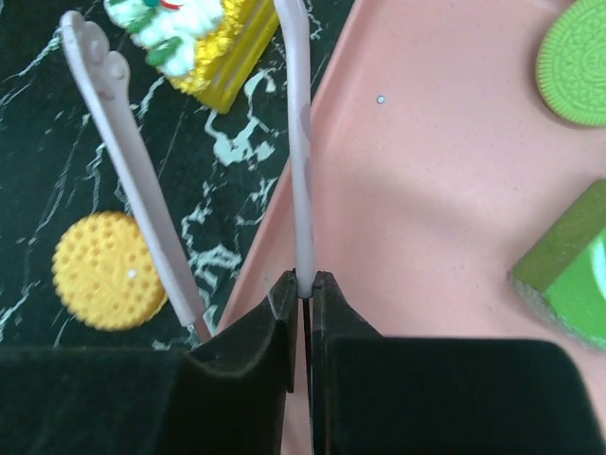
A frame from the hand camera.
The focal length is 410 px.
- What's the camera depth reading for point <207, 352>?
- 7.8 cm
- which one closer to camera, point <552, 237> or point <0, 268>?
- point <552, 237>
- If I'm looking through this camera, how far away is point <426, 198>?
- 15.6 cm
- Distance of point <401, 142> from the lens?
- 15.6 cm
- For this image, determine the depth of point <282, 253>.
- 16.4 cm
